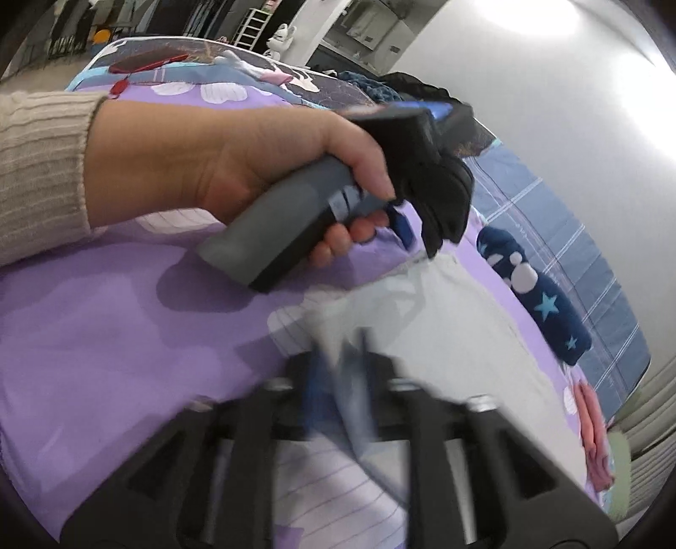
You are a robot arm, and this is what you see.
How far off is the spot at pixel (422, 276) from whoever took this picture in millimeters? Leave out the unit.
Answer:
239
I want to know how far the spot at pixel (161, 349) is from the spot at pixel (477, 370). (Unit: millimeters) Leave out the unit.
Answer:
235
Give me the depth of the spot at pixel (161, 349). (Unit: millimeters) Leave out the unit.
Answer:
94
